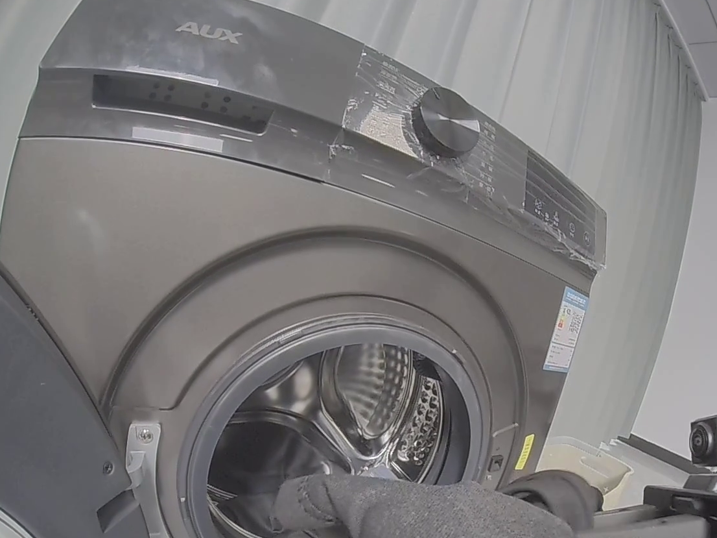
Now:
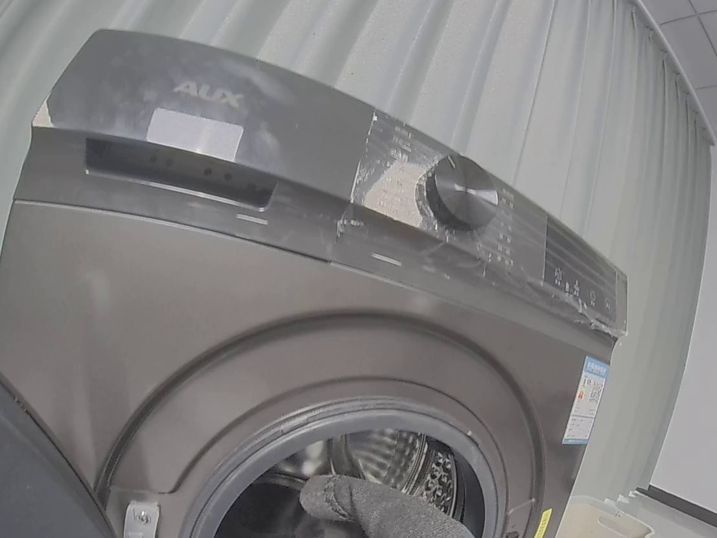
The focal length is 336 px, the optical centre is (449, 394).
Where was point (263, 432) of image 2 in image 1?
[260, 345]
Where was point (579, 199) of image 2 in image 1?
[564, 145]
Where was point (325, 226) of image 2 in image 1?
[318, 149]
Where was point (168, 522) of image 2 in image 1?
[169, 439]
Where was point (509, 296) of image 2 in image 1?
[490, 221]
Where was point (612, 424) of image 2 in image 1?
[594, 374]
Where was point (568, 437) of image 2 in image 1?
[549, 364]
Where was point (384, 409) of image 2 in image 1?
[373, 324]
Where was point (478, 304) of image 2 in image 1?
[461, 227]
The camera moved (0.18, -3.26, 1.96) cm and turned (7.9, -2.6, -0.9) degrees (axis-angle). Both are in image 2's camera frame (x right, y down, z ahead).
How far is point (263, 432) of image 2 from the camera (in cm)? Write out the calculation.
Same point in image 1: (260, 345)
Lens distortion: too large to triangulate
Depth: about 21.6 cm
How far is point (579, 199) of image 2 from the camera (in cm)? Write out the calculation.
Same point in image 1: (564, 145)
Lens distortion: too large to triangulate
Depth: about 109.4 cm
